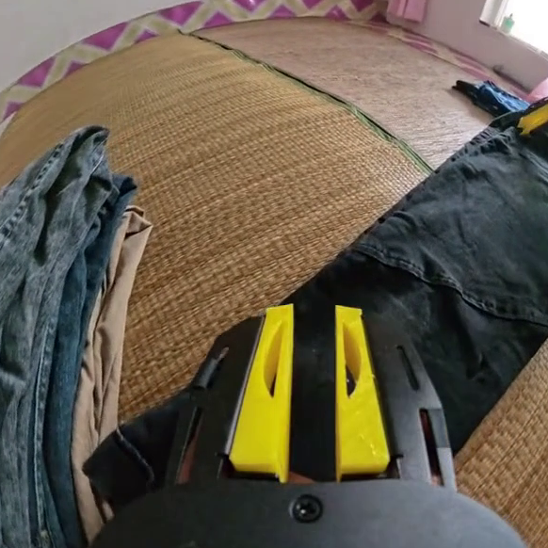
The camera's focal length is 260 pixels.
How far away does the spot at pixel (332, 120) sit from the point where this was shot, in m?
0.537 m
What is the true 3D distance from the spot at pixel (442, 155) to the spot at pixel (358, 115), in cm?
21.9 cm
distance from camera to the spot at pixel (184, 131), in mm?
546 mm
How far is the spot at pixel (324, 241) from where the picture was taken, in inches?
14.1 in
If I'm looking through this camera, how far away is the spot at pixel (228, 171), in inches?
17.7 in
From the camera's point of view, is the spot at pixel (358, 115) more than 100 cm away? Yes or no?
No
